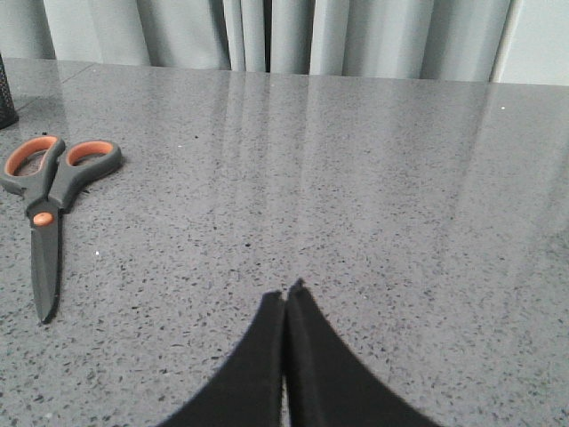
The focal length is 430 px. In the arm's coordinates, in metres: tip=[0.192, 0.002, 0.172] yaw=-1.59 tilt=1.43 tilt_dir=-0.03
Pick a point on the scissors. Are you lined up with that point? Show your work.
Scissors: at (50, 190)
Going straight down, the gripper lands: below the image
Offset right in the image ≈ -0.151 m
Offset up in the image ≈ 0.169 m
Image right, in the arm's axes = (cos(yaw), sin(yaw)) = (cos(-1.59), sin(-1.59)) = (-0.019, -1.000)
Image up, in the arm's axes = (-sin(yaw), cos(yaw)) = (1.000, -0.019)
Move = offset right · image right + offset up · image up = -0.151 · (-0.019, -1.000) + 0.169 · (1.000, -0.019) = (0.172, 0.148) m
New position = tip + move = (0.192, 0.002) + (0.172, 0.148) = (0.364, 0.150) m
Length of the move = √(0.172² + 0.148²) = 0.227 m
Lined up (within 0.02 m)? 0.227 ≥ 0.02, so no
